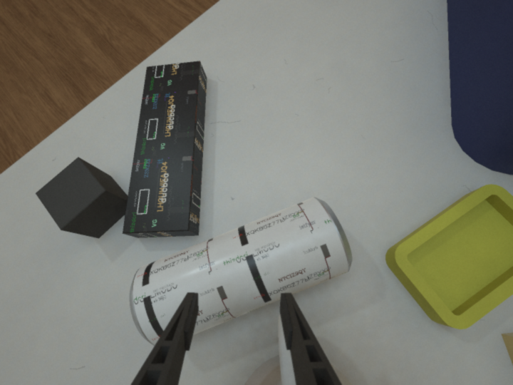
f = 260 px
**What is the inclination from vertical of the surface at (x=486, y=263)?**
90 deg.

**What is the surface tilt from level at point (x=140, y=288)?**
20 deg.

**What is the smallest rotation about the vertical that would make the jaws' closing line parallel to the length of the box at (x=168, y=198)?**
89 deg.

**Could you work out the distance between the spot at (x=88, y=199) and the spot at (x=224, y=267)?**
12 centimeters.

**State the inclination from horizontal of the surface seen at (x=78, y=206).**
0 deg.

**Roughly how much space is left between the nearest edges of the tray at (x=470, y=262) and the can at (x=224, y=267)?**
3 centimeters.

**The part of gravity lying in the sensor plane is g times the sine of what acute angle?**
20 deg.

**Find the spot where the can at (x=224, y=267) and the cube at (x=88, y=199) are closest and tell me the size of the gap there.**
6 centimeters.

